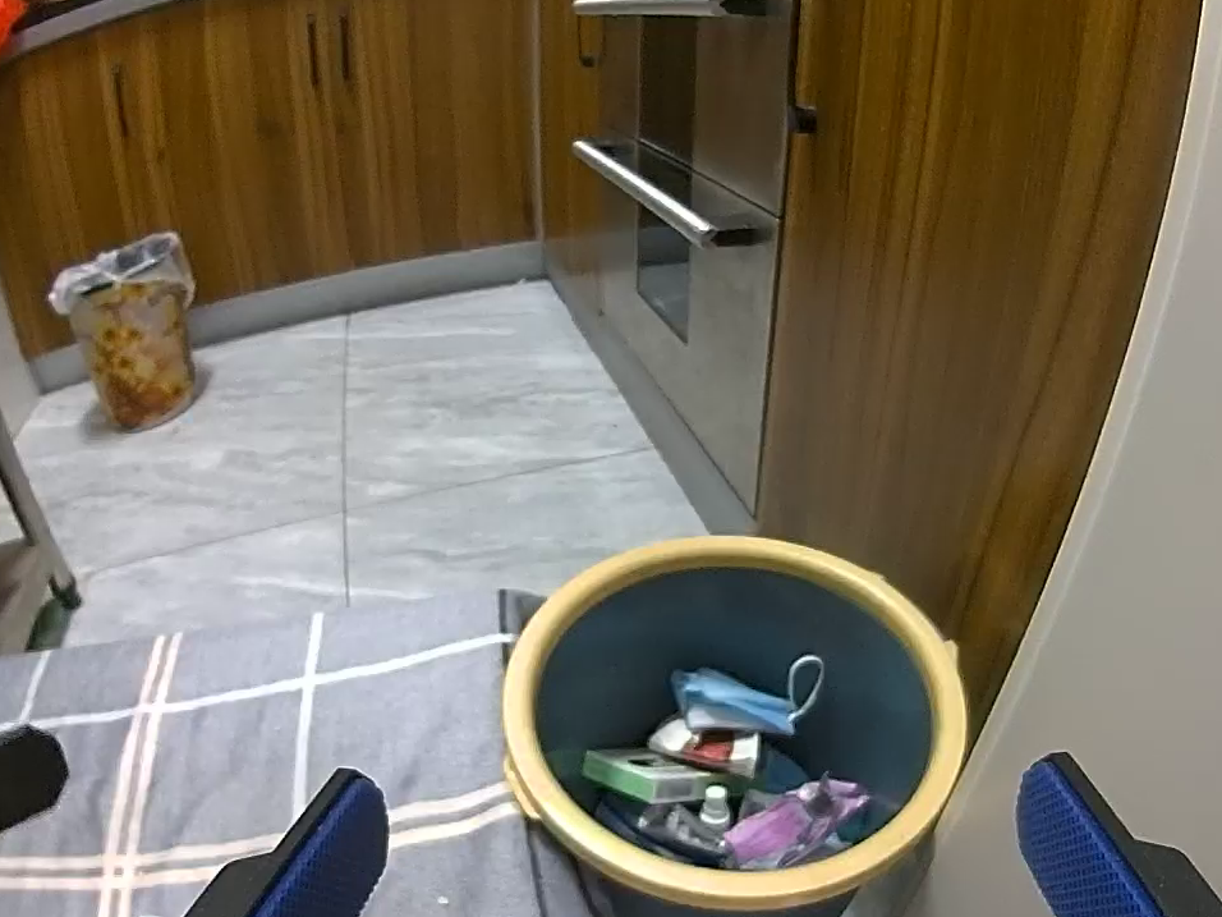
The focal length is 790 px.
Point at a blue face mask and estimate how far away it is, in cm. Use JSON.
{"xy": [707, 697], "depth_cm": 54.7}
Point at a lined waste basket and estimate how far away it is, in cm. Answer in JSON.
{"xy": [736, 604], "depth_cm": 54.2}
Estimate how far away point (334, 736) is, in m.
0.42
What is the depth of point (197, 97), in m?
1.07
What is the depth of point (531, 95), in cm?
135.8
